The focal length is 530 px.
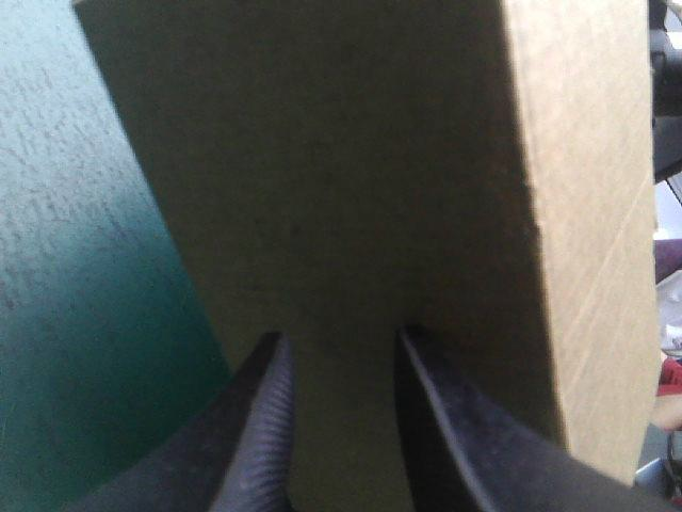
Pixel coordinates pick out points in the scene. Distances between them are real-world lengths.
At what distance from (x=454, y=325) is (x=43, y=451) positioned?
23.3cm

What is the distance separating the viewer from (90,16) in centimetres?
13.7

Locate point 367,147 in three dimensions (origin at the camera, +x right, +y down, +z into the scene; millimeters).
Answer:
(6, -17, 107)

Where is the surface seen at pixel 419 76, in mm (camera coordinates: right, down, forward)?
(15, -27, 94)

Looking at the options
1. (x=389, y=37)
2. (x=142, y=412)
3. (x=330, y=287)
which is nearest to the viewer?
(x=389, y=37)

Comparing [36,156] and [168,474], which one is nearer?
[168,474]

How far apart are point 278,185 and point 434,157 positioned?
41 millimetres

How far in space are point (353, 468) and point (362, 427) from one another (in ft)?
0.07

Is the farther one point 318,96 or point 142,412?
point 142,412

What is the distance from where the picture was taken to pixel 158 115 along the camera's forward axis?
13.8cm

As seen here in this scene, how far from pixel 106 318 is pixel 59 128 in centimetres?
12.3

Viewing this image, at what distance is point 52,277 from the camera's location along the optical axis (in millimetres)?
290

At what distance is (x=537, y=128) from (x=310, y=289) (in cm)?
6.7

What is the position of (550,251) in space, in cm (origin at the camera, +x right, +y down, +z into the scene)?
(4.1, 0.4, 10.3)

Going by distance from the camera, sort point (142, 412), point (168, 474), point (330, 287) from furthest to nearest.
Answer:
point (142, 412), point (330, 287), point (168, 474)

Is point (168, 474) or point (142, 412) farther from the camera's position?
point (142, 412)

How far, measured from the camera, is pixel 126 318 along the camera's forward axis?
31.0 cm

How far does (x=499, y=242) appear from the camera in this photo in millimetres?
100

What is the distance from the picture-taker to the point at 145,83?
0.14 metres

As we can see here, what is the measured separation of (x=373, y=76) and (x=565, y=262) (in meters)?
0.06

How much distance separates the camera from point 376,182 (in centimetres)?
10.9

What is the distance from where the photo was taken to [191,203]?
14.7 cm

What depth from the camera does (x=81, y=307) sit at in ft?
0.97
